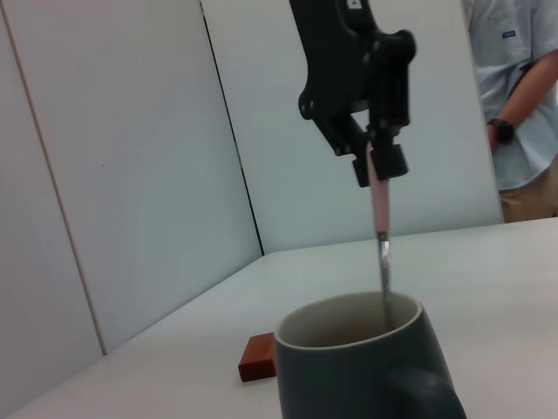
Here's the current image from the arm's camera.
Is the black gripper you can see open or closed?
Closed on something
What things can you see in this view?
A mug, a black gripper, a pink-handled utensil, a reddish-brown block, a white table, a pale wall and part of a person
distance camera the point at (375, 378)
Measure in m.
0.237 m
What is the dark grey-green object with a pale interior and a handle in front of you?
A mug
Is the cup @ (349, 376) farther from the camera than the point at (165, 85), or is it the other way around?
The point at (165, 85)
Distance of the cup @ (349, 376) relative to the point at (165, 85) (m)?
0.634 m
